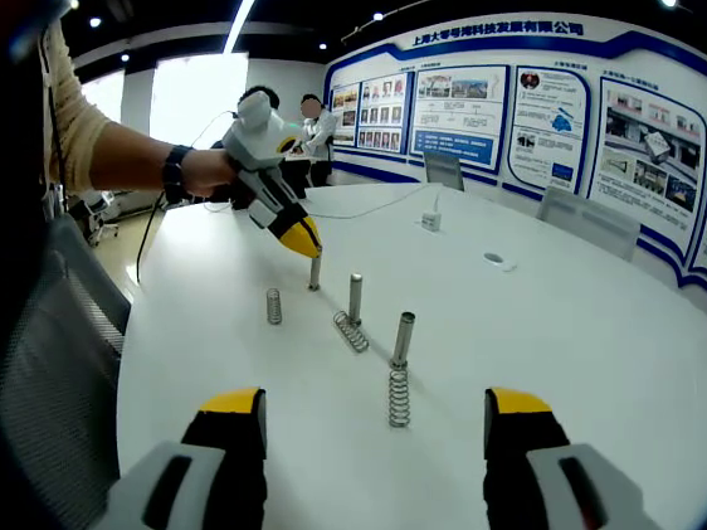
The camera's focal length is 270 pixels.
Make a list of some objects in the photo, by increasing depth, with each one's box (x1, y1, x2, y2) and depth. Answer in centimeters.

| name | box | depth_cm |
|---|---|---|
| metal spring | [389, 369, 410, 428] | 18.2 |
| metal cylinder rod | [390, 312, 415, 369] | 22.2 |
| black wristband | [162, 145, 192, 204] | 22.8 |
| metal cylinder rod | [348, 273, 362, 325] | 25.1 |
| metal spring | [333, 311, 369, 352] | 26.2 |
| metal spring | [267, 288, 282, 325] | 28.4 |
| metal cylinder rod | [308, 253, 322, 291] | 32.6 |
| white power adapter | [421, 211, 442, 233] | 56.0 |
| gray mesh chair | [424, 151, 464, 191] | 203.8 |

